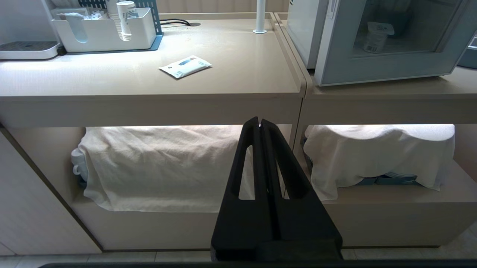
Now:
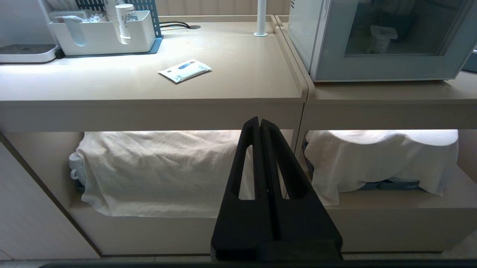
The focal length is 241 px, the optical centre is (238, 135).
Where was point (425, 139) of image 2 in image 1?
[421, 134]
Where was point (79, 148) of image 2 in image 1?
[81, 144]
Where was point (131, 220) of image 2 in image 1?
[132, 215]
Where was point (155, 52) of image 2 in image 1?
[156, 49]
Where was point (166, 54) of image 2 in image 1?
[167, 51]
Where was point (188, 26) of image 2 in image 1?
[188, 23]
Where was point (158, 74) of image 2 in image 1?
[159, 70]
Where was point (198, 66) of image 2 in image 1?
[198, 62]
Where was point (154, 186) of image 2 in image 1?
[155, 181]
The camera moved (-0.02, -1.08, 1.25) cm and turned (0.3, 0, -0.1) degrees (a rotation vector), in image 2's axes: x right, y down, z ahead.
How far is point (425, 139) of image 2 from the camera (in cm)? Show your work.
Match in image 1: (421, 134)
Lens distortion: small
Corrected for the turn = (421, 134) rotated by (-0.3, 0, 0.1) degrees = (421, 136)
Shift in x = 421 − 425 = -4 px, too small to triangulate
Estimated depth ≈ 83.3 cm
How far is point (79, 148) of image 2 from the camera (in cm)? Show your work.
Match in image 1: (81, 144)
Lens distortion: small
Corrected for the turn = (81, 144) rotated by (-0.3, 0, 0.1) degrees = (81, 145)
Shift in y = 145 − 148 = -3 px, too small to triangulate
Estimated depth ≈ 89.2 cm
